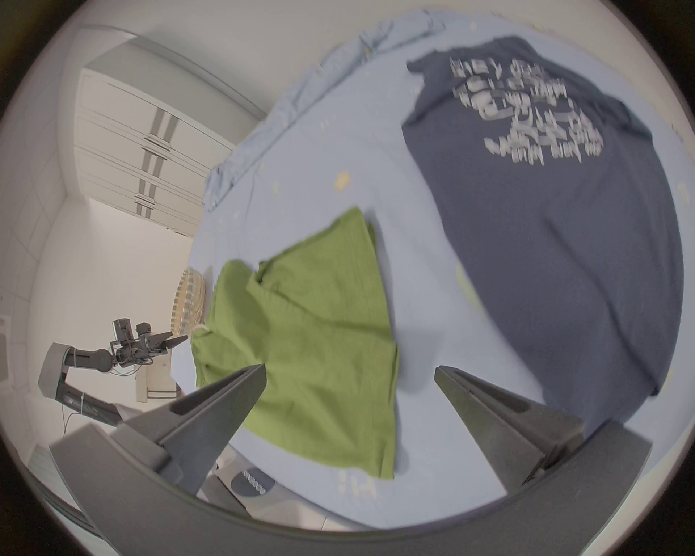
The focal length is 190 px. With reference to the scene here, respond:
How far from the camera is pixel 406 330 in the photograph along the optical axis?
16.0 cm

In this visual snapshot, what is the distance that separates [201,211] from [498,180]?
7.488 feet

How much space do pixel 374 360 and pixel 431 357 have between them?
4.9 centimetres

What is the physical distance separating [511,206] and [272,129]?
788 mm

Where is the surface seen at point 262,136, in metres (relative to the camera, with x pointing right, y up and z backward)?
(-0.334, 0.561, -0.595)

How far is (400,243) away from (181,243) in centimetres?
348.4

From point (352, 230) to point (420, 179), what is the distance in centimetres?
9.8

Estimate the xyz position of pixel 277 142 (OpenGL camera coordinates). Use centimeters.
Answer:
(-24.7, 48.0, -55.2)

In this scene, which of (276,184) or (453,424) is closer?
(453,424)

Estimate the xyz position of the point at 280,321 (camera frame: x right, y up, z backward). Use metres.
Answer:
(-0.094, -0.062, -0.253)

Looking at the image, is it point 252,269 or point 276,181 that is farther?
point 276,181

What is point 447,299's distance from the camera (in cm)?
14.7

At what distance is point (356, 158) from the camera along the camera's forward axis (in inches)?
10.46

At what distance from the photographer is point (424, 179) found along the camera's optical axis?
184 mm

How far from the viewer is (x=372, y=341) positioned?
0.148 m

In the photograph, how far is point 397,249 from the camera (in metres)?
0.186

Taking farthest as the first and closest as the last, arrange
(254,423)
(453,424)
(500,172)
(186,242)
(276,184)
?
(186,242) > (276,184) > (254,423) > (500,172) > (453,424)

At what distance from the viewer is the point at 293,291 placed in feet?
0.832

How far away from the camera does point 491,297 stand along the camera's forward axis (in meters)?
0.121

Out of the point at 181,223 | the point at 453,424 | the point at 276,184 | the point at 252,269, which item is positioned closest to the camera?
the point at 453,424

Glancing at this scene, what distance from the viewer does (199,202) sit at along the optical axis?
146.7 centimetres

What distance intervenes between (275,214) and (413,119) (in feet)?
1.002
